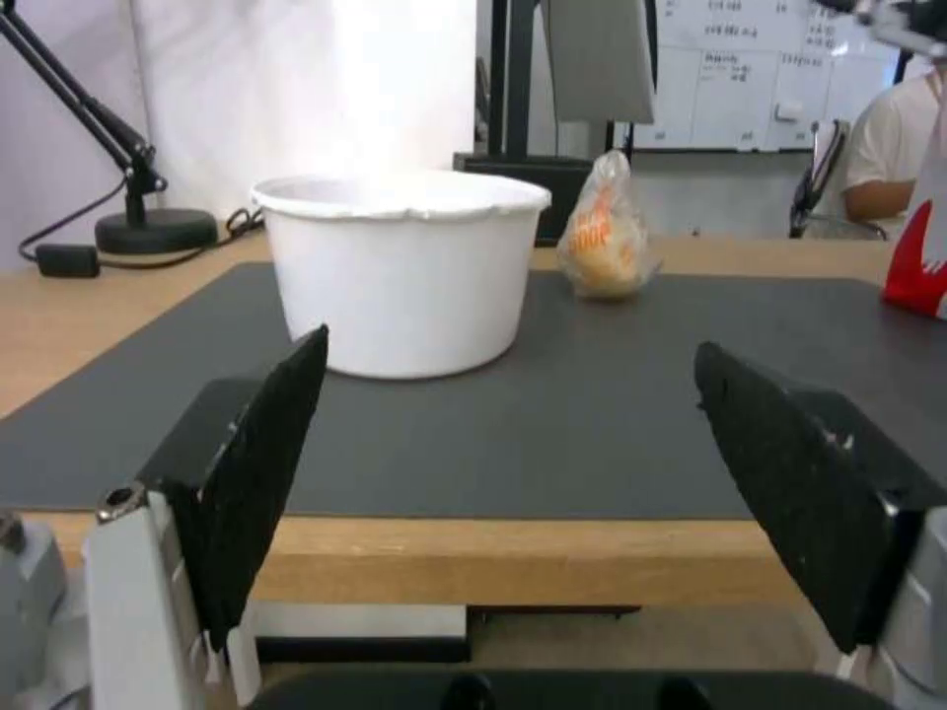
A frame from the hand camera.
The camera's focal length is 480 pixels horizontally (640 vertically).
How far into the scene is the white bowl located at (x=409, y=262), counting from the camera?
It's about 30.5 centimeters away.
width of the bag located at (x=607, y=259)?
Something like 8.4 centimeters.
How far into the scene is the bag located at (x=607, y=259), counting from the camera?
Depth: 46.8 centimeters.
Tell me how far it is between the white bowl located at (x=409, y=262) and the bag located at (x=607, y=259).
The distance is about 23.8 centimeters.
